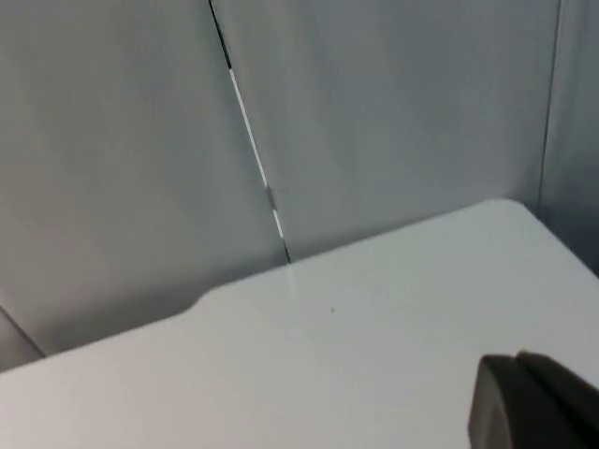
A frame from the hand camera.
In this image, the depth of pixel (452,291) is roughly 76.6 centimetres.
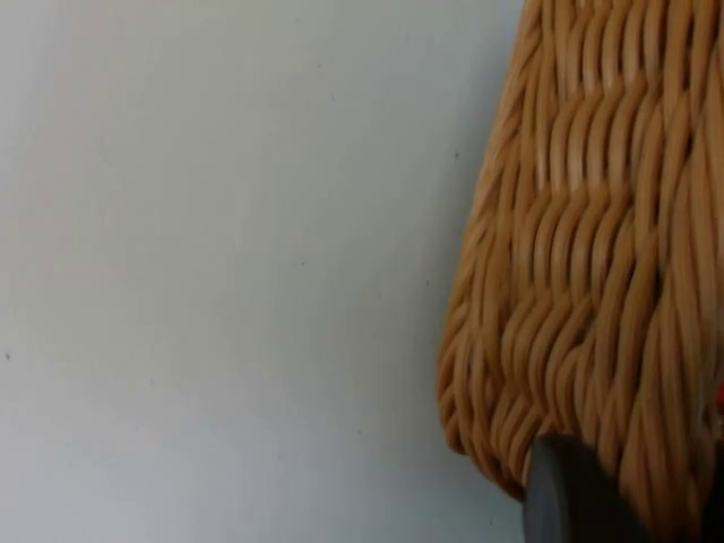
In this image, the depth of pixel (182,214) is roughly 19.7 centimetres.
